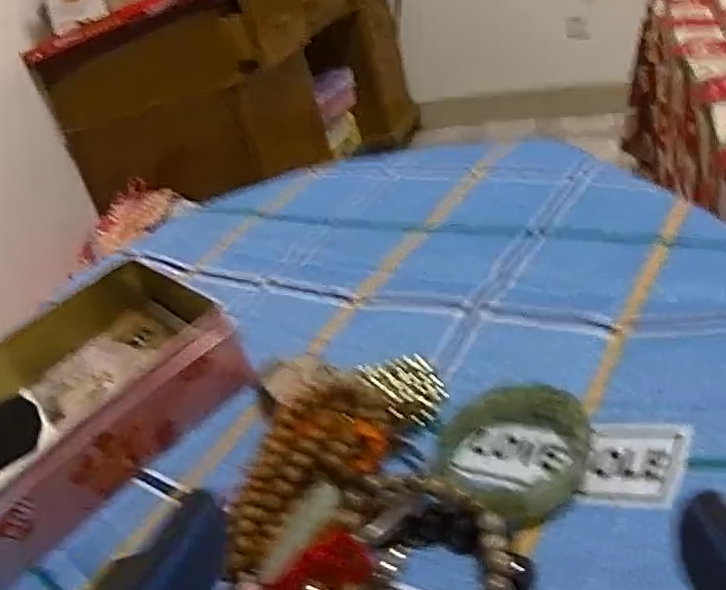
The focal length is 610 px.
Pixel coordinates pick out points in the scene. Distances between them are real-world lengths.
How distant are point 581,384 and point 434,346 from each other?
0.08 metres

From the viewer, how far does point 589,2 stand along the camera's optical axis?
74.91 inches

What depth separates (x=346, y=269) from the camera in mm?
396

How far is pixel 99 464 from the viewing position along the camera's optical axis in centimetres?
27.3

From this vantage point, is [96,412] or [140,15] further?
[140,15]

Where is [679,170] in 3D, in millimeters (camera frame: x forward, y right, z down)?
(816, 468, -193)

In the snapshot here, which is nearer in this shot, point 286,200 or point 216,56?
point 286,200

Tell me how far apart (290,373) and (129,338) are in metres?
0.17

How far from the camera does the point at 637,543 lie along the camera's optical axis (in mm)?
179

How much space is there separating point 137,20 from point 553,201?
3.711 ft

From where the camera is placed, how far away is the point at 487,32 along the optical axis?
82.39 inches

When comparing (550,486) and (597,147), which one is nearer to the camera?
(550,486)

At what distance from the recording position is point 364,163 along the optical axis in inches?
20.85

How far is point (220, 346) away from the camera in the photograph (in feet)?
1.03

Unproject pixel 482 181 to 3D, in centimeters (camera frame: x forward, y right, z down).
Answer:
(43.7, 8.6, -8.3)

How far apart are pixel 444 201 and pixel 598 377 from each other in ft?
0.69

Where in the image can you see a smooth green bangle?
[516, 447]

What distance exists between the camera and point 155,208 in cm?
135.4
